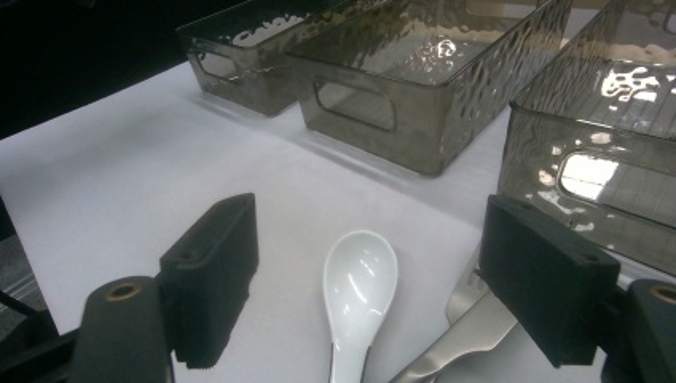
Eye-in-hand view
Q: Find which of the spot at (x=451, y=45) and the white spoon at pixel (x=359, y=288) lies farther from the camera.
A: The spot at (x=451, y=45)
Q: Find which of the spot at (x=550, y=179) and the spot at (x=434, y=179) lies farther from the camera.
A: The spot at (x=434, y=179)
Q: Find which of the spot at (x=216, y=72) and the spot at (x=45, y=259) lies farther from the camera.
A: The spot at (x=216, y=72)
